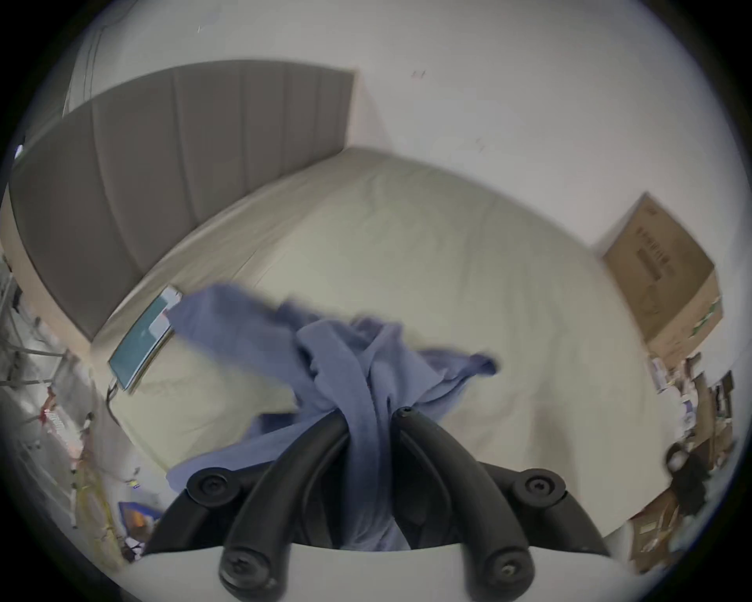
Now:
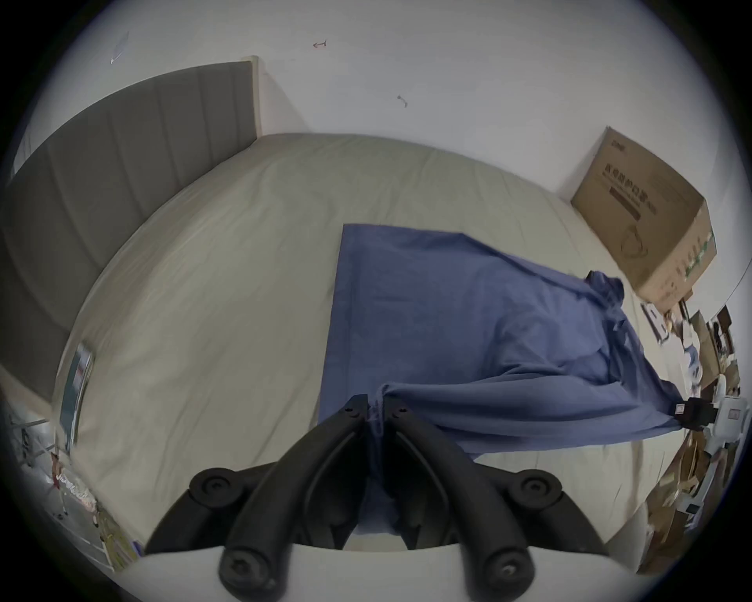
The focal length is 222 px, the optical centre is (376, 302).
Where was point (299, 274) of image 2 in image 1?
[425, 278]
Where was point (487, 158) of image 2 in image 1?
[540, 209]
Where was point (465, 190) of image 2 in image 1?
[525, 238]
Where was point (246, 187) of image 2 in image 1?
[358, 193]
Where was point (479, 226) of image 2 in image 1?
[535, 270]
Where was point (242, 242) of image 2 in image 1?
[373, 242]
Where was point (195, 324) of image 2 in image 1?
[343, 295]
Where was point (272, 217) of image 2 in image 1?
[393, 228]
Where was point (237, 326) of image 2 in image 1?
[384, 304]
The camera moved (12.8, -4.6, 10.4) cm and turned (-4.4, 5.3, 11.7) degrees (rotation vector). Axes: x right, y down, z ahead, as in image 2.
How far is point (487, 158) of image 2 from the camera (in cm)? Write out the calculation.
In image 1: (540, 209)
Lens distortion: too large to triangulate
Depth ≈ 72.8 cm
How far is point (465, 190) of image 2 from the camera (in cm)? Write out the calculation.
In image 1: (525, 238)
Lens distortion: too large to triangulate
Depth ≈ 47.6 cm
